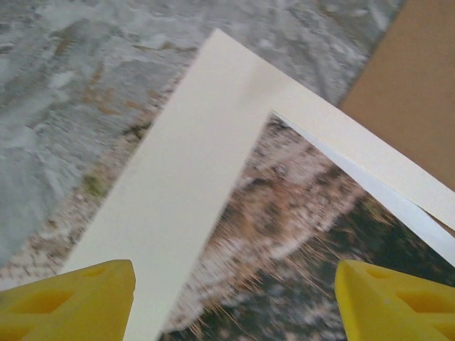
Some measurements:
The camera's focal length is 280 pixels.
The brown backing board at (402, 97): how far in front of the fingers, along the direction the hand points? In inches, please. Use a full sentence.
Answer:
Depth-wise, along the approach, the brown backing board at (402, 97) lies in front of the fingers by 4.9 inches.
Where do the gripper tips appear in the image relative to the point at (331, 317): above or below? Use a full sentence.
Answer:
The gripper tips appear above the point at (331, 317) in the image.
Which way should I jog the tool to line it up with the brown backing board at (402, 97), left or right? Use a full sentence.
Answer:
Compared with the jaws, the brown backing board at (402, 97) is off to the right.
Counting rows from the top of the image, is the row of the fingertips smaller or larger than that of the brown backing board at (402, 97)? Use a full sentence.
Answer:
The row number is larger for the fingertips.
